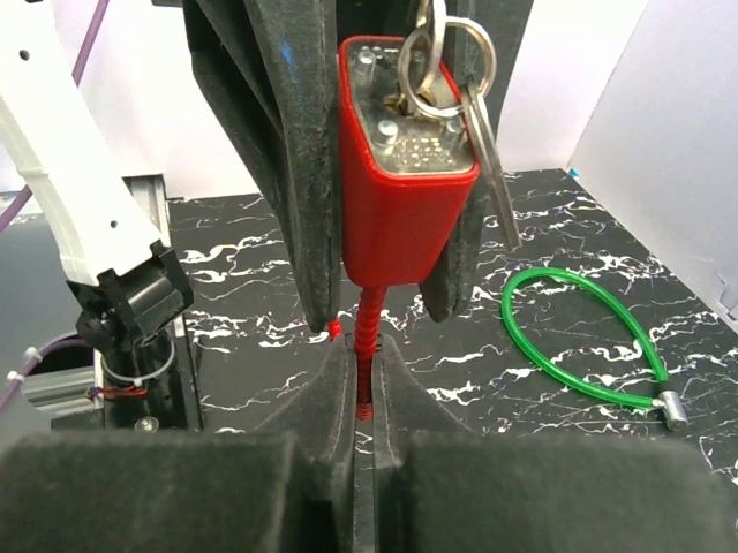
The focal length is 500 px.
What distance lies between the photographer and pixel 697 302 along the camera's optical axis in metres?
0.719

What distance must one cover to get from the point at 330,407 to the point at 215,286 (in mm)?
532

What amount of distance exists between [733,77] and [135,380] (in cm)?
82.5

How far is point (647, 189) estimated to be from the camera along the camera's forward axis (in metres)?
0.815

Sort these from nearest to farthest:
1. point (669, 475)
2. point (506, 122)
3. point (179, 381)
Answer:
1. point (669, 475)
2. point (179, 381)
3. point (506, 122)

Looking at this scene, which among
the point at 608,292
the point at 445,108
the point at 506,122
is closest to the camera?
the point at 445,108

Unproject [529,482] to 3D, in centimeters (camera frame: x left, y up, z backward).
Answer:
(-1.0, -1.3, -3.2)

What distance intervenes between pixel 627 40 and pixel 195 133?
697 millimetres

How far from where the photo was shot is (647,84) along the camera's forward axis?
788 mm

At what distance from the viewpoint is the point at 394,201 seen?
7.3 centimetres

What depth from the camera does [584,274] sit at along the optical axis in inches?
28.33

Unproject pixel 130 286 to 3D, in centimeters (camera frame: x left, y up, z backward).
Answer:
(18.5, -0.8, -38.7)

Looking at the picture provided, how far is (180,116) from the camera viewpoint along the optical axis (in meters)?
0.663

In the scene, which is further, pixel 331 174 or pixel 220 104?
pixel 220 104

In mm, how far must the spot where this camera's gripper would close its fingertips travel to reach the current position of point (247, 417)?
366

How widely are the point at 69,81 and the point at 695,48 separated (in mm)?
793

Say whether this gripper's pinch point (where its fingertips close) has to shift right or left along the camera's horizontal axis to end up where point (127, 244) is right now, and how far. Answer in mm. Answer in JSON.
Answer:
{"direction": "left", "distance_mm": 184}

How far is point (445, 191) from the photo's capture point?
7.3 cm

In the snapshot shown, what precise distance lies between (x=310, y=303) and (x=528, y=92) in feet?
2.748

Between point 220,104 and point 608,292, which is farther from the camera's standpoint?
point 608,292

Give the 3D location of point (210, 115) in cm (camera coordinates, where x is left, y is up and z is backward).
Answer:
(21.4, 21.6, -67.4)

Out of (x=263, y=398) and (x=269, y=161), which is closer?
(x=269, y=161)

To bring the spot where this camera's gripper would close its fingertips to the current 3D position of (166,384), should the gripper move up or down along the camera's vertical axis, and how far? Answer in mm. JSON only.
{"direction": "down", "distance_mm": 82}

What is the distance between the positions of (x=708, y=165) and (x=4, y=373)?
909 millimetres

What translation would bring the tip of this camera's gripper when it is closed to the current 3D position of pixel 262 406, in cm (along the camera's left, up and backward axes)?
(10.4, -10.6, -33.9)

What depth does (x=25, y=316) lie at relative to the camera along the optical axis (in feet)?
1.705

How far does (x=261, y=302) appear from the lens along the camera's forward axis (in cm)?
58.5
